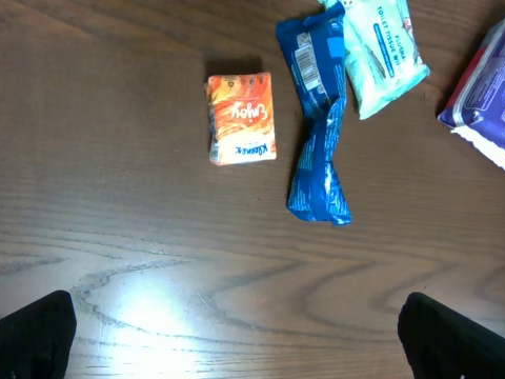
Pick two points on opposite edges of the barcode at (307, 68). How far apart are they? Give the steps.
Physical size: about 3.5 cm
Endpoints: (302, 48), (313, 88)
Apparent size = sqrt((313 - 302)^2 + (88 - 48)^2) = 41 px
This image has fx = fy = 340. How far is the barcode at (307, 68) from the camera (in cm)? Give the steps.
Distance from the camera = focal length * physical size / apparent size = 340 * 3.5 / 41 = 29.0 cm
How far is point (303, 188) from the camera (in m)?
0.308
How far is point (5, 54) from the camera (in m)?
0.259
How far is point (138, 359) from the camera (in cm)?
31.7
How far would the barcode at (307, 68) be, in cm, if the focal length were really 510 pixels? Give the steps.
Distance from the camera = focal length * physical size / apparent size = 510 * 3.5 / 41 = 43.5 cm
